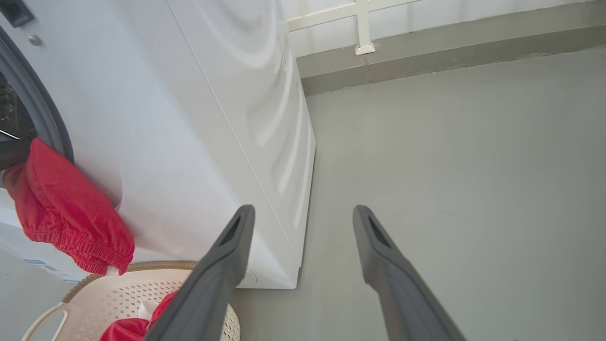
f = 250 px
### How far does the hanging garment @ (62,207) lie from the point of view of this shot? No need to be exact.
About 25 centimeters.

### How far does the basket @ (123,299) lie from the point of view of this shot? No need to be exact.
About 40 centimeters.

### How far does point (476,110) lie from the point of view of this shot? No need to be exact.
About 66 centimeters.

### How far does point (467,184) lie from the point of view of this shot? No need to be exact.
About 50 centimeters.

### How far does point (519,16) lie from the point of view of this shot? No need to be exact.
About 87 centimeters.

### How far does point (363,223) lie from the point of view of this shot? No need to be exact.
About 9 centimeters.

